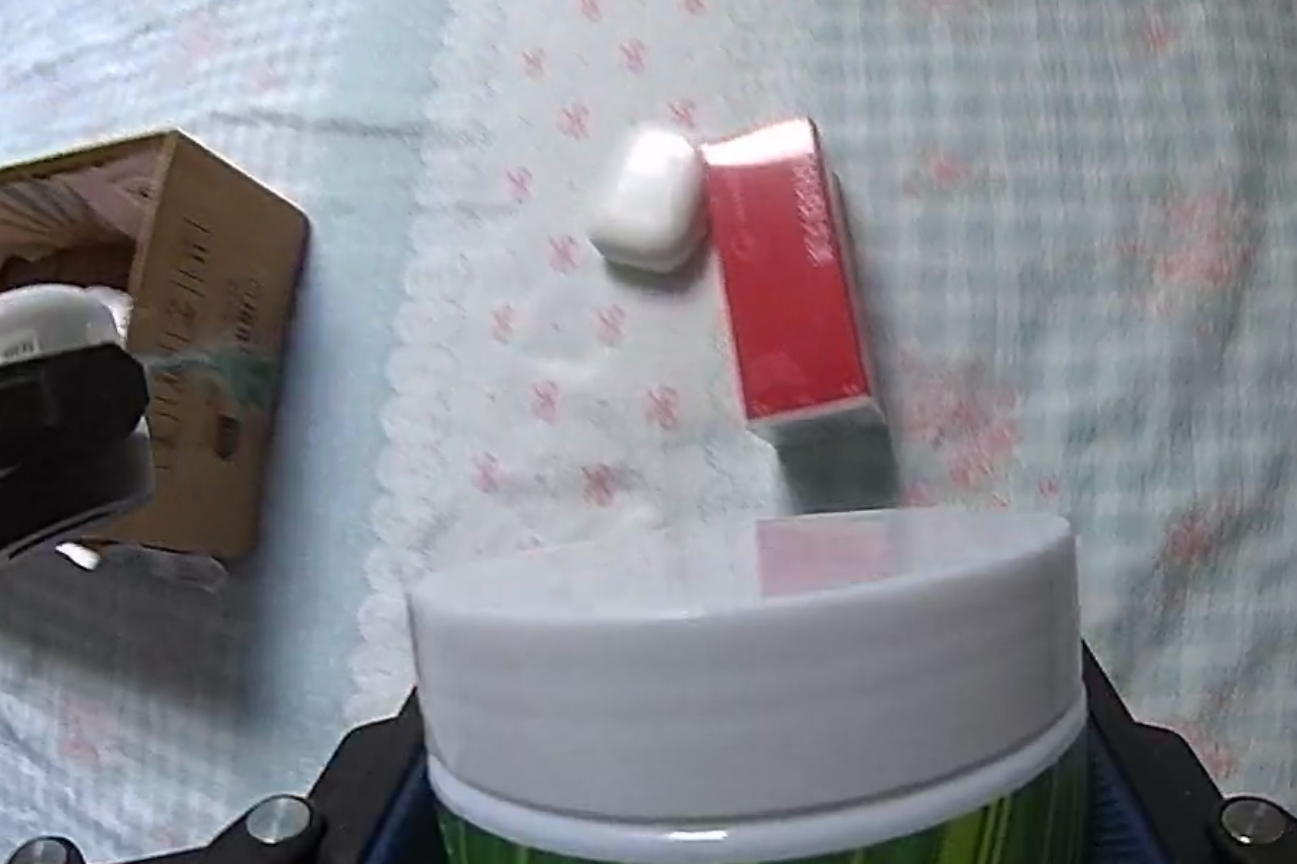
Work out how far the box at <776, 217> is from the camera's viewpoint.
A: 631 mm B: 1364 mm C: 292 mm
C: 292 mm
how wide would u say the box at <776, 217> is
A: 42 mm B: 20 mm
A: 42 mm
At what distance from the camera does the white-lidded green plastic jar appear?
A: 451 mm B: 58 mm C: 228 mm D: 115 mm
B: 58 mm
